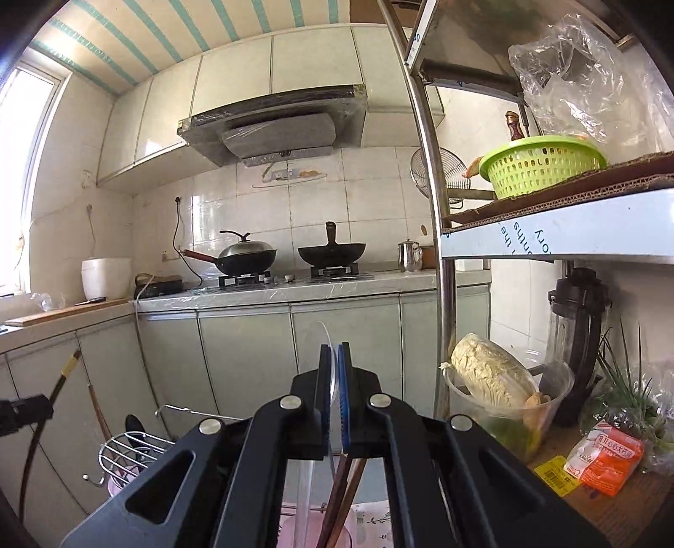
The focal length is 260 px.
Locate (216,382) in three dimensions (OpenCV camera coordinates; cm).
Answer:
(-50.0, 39.9, 95.4)

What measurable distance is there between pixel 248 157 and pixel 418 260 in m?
1.145

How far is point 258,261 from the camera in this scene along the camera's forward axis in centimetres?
117.8

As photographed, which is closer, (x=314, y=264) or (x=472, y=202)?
(x=472, y=202)

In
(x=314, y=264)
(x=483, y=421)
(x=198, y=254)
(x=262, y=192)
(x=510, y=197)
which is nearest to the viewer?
(x=510, y=197)

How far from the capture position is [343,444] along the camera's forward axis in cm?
6.8

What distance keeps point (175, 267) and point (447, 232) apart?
165.0 cm

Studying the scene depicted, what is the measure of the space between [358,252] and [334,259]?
120 millimetres

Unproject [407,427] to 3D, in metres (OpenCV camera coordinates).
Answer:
(0.021, 0.042, 0.068)

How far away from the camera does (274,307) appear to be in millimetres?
922

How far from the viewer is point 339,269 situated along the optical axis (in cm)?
118.3

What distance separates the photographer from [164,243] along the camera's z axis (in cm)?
146.4

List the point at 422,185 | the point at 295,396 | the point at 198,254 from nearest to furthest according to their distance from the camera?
the point at 295,396
the point at 422,185
the point at 198,254

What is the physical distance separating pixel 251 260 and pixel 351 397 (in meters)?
1.149

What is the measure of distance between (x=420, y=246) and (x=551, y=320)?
33.05 inches

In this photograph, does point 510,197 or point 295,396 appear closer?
point 295,396

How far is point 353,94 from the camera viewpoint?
874 millimetres

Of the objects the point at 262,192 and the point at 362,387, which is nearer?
the point at 362,387

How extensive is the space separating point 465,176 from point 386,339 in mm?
685

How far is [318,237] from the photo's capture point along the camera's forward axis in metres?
1.456

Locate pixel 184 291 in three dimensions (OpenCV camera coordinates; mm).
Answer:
(-829, 26, 1255)

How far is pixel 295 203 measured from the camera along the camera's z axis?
1.440m

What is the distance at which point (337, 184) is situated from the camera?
1426 millimetres
